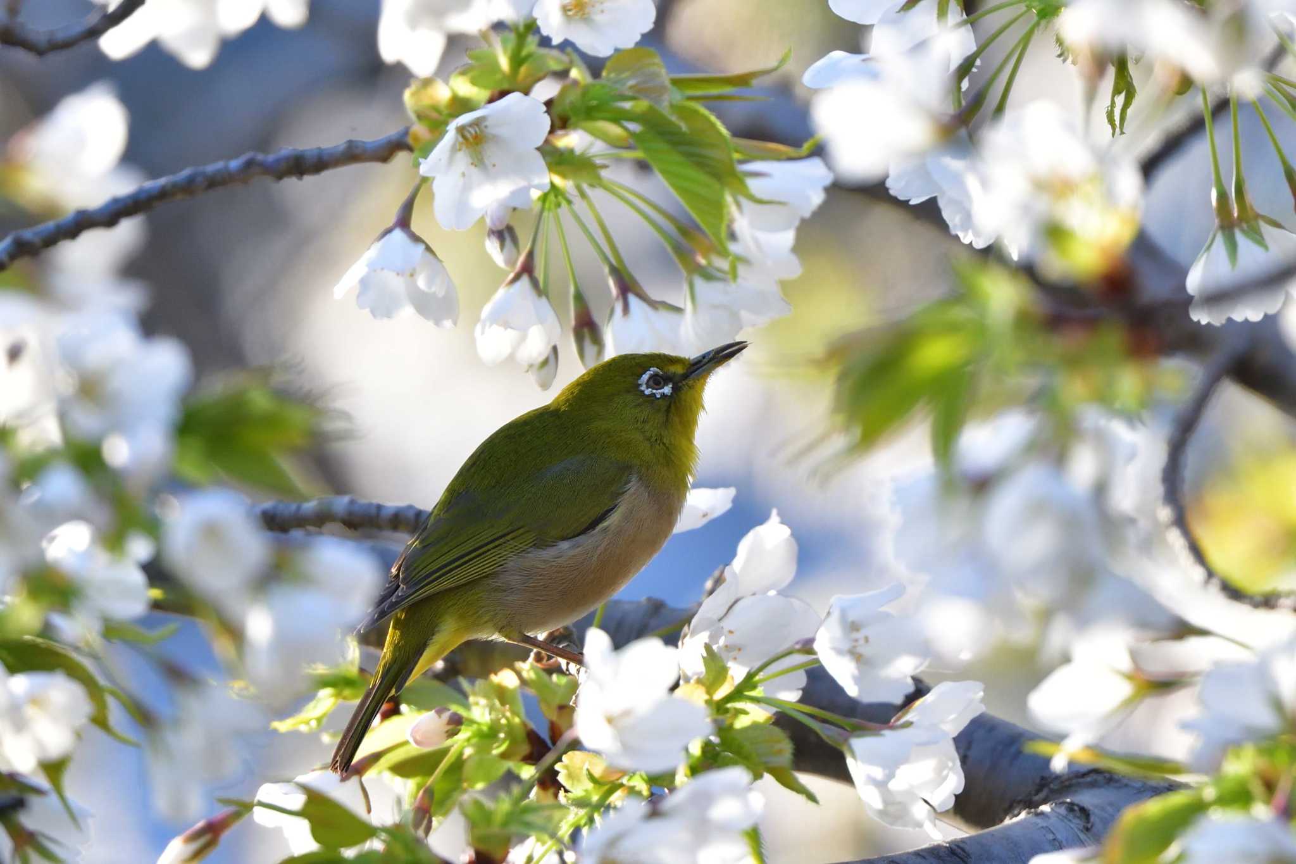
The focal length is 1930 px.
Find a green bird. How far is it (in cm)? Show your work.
Pixel: (542, 521)
Edge pixels: (332, 766), (744, 342)
Size in pixels = √((744 − 332)² + (766 − 342)²) = 591 px
True size ≈ 11.0 cm
Depth = focal length × true size ÷ size in pixels = 1930 × 11.0 ÷ 591 = 35.9 cm
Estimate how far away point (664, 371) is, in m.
0.38
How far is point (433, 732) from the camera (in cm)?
27.5
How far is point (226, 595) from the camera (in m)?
0.21
